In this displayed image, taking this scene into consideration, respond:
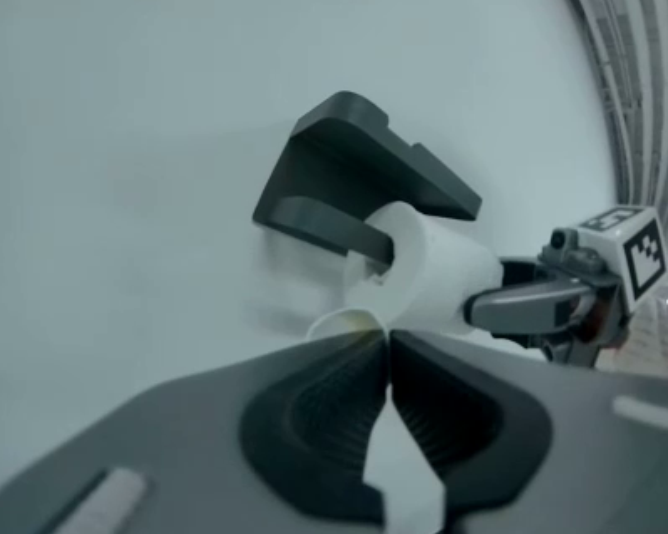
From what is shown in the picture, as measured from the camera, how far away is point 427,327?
0.18m

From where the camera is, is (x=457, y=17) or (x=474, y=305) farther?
(x=457, y=17)

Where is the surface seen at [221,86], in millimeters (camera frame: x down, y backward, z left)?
(-139, -166, 97)

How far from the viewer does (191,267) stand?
198mm

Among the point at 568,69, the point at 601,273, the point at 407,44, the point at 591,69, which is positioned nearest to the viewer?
the point at 601,273

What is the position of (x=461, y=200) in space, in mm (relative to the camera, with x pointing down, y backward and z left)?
(-52, -183, -104)

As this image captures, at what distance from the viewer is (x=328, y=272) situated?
25.1cm

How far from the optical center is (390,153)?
145 mm

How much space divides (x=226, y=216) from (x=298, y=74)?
0.464ft

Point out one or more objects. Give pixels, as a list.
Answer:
- cream cardboard tube [344,325]

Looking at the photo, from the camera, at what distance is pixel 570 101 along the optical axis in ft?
1.63

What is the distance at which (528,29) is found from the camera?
0.32m

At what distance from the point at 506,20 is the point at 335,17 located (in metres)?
0.44

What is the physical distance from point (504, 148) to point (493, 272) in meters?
0.32

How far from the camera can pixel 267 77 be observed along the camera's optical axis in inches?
6.97

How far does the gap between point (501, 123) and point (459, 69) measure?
0.456 ft

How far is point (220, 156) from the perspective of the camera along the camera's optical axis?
184 mm

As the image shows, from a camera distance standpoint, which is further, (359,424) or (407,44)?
(407,44)
